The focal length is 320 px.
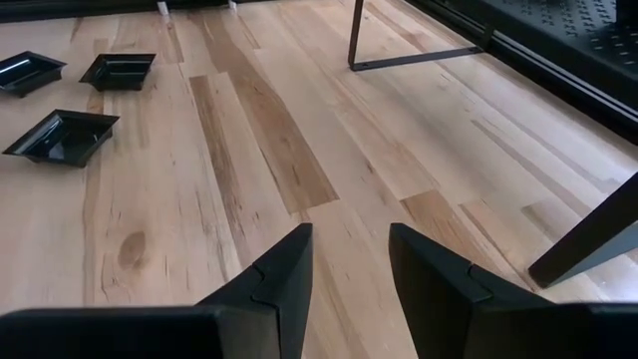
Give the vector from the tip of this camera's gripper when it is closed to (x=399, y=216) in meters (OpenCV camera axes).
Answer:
(0.045, 0.008, 0.144)

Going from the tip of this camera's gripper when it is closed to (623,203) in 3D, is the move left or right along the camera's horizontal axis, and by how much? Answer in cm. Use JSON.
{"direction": "right", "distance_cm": 13.4}

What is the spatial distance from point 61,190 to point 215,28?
1.070 ft

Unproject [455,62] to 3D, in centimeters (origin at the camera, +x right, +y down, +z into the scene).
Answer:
(17.4, -16.5, 44.2)

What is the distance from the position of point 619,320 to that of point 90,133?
35.9 cm

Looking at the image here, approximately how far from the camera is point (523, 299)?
0.191 ft

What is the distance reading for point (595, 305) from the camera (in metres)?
0.036

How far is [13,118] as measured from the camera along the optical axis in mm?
306

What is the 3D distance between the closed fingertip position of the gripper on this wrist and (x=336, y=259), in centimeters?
12.0

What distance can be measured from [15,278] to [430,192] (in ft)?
0.969

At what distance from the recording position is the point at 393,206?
0.260 meters

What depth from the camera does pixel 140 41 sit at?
1.417 feet

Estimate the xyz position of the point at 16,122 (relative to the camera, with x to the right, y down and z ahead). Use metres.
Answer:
(-0.295, -0.057, 0.303)

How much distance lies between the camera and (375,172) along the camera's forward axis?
28.6 centimetres

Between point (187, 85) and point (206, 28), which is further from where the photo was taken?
point (206, 28)

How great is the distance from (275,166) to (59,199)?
16.7 cm

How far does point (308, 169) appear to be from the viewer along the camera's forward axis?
0.926 ft

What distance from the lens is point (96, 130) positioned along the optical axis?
290mm

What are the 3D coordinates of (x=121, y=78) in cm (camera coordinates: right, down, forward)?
(-22.8, -11.5, 35.3)

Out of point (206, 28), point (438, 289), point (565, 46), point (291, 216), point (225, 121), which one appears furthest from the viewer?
point (206, 28)

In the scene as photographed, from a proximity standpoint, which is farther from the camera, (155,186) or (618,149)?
(618,149)

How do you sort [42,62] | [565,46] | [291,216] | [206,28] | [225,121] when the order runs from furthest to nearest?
[206,28] > [42,62] > [225,121] > [291,216] > [565,46]

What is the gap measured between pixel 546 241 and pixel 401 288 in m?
0.210

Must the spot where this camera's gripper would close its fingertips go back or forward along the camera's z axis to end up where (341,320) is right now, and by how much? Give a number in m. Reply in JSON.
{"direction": "forward", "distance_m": 0.086}

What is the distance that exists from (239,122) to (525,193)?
0.272m

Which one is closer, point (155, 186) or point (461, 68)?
point (155, 186)

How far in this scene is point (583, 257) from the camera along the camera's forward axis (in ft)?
0.608
